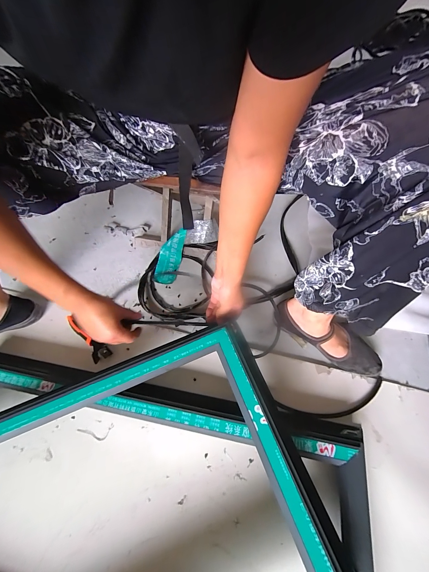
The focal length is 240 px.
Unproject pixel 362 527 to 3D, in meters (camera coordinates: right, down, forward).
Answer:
(0.232, 0.380, 0.372)

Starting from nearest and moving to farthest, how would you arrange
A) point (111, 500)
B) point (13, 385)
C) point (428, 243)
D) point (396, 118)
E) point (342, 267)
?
point (396, 118)
point (428, 243)
point (342, 267)
point (111, 500)
point (13, 385)

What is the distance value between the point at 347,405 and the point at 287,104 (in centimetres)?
55.2

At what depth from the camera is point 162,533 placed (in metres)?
0.436

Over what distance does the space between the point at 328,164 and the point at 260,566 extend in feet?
2.151

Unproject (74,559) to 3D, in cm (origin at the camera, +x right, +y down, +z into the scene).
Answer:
(-24.8, 48.6, 42.1)

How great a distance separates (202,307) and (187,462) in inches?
13.24

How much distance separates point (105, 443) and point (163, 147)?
0.596 metres

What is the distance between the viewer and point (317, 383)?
20.83 inches

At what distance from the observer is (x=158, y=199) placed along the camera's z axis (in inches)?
33.48

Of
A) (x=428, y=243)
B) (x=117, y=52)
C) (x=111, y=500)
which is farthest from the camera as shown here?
(x=111, y=500)

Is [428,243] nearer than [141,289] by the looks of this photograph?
Yes

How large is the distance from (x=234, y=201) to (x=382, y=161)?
0.618 feet

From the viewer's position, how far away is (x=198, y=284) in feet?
2.209

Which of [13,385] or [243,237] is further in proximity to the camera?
[13,385]

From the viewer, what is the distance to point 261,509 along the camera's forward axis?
445mm

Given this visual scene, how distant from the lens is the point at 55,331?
63.2 centimetres

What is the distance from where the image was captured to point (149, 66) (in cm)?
20.4

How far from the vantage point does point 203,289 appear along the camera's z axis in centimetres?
66.4

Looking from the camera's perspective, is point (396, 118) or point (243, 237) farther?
point (243, 237)

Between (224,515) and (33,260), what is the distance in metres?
0.554

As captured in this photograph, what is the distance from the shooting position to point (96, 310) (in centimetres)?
40.9

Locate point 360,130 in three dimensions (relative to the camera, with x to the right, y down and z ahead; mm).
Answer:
(172, -182, 278)
